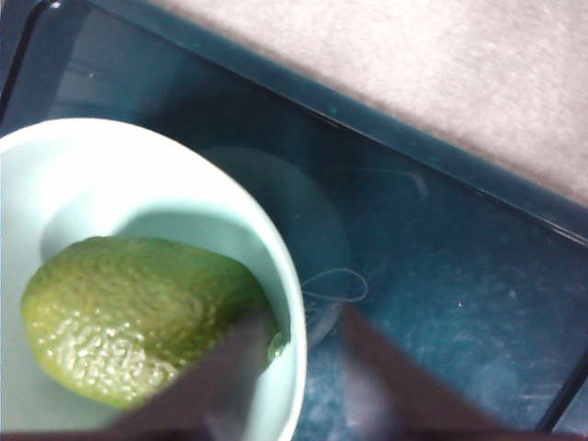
**How much distance separates the camera from the tray seen at (441, 277) (meters)?**
0.150

**For this image, determine the depth of the spot at pixel (548, 220). (in meters)**
0.140

**How far is the tray seen at (441, 277) away from the avocado seen at (130, 322) (meters)?**
0.104

**Which one is more distant from the lens: the spot at pixel (456, 357) or the spot at pixel (367, 411)?**
spot at pixel (456, 357)

**Straight-line distance, the spot at pixel (456, 357) to the bowl seen at (139, 148) (meters)?**
0.129

